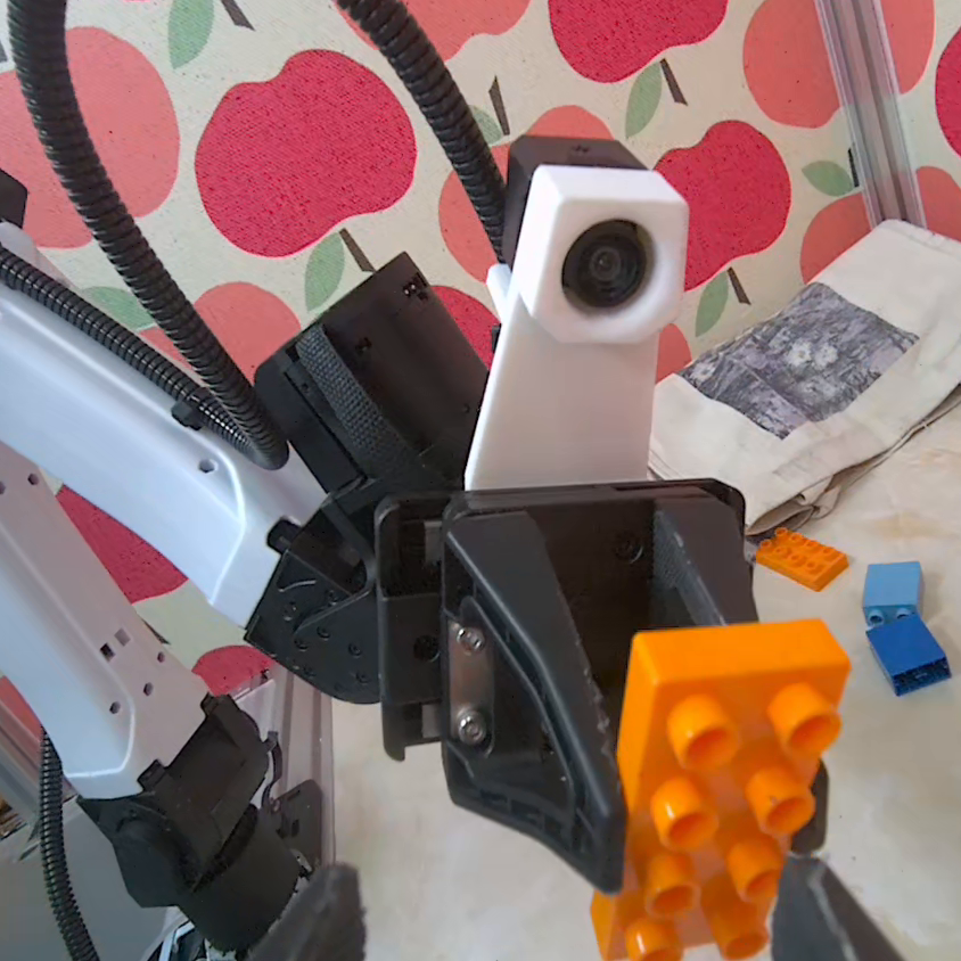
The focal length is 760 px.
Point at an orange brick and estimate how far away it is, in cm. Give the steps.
Location: (733, 692)
Edge pixels: (623, 782), (812, 811)
Apparent size = √((812 − 623)² + (811 − 782)²) = 191 px
Real size ≈ 3.2 cm
Distance from the camera = focal length × real size ÷ apparent size = 760 × 3.2 ÷ 191 = 12.7 cm
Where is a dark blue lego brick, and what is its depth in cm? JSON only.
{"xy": [901, 641], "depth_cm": 44.3}
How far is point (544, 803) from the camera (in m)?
0.156
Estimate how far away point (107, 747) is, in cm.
36.4
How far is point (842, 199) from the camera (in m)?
0.839
